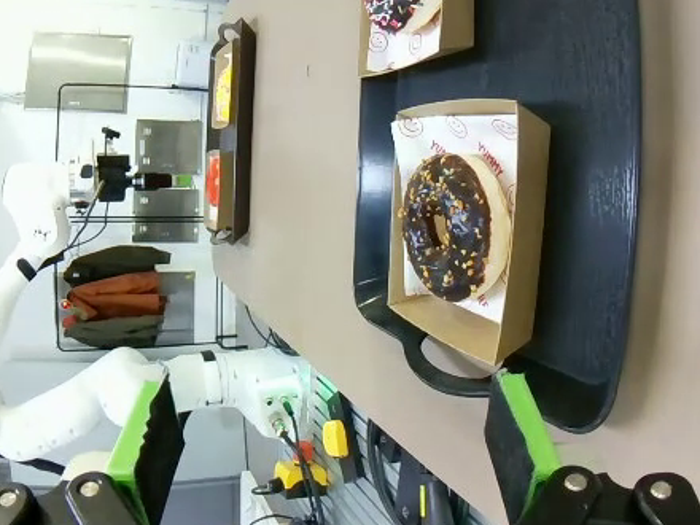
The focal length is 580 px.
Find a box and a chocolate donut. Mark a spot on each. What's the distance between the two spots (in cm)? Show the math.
Box: at (482, 339), depth ≈ 33.4 cm
Chocolate donut: at (457, 228), depth ≈ 33.7 cm
Offset in the image plane ≈ 6.9 cm
Depth offset = 33.7 - 33.4 = 0.3 cm
Straight-line distance = sqrt(offset in the image plane^2 + depth offset^2) = sqrt(6.9^2 + 0.3^2) = 6.9 cm
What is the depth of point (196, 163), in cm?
432.8
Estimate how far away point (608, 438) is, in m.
0.264
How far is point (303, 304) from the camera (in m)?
0.707
